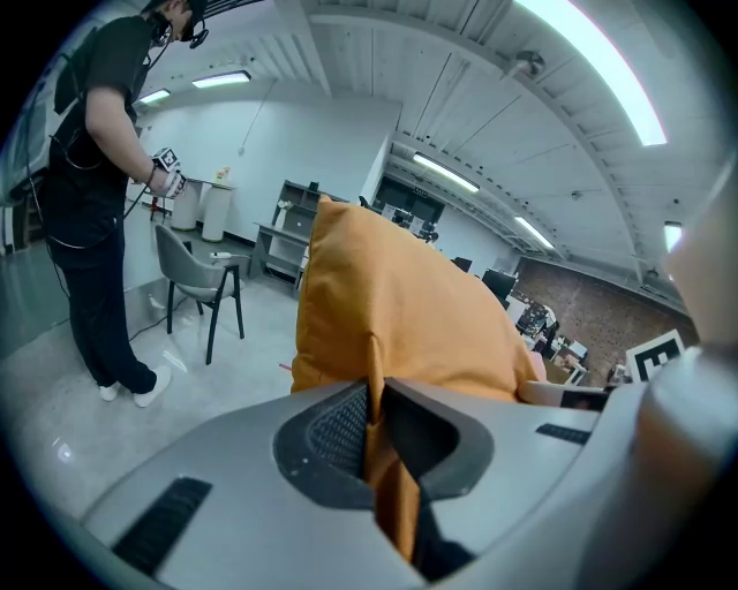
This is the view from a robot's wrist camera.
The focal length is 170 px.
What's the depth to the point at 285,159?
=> Estimated at 1.768 metres.
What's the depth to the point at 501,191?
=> Estimated at 2.538 metres.
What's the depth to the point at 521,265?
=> Estimated at 4.228 metres.
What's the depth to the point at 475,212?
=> Estimated at 3.926 metres.
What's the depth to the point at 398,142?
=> Estimated at 2.299 metres.
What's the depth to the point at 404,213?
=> Estimated at 4.330 metres.
